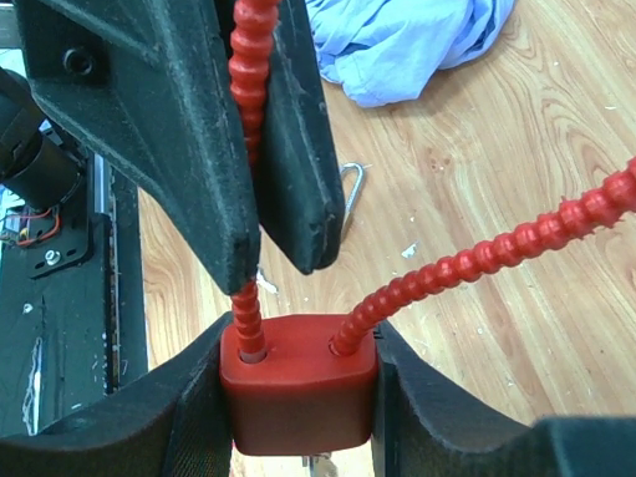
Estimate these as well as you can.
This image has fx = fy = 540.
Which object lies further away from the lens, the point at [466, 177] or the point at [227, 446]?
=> the point at [466, 177]
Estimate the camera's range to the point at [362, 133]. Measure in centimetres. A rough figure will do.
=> 48 cm
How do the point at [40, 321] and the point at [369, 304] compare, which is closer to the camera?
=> the point at [369, 304]
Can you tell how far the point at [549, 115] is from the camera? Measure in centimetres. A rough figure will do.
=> 42 cm
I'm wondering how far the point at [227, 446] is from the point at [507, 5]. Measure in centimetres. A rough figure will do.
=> 48 cm
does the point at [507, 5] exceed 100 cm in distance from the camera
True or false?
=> false
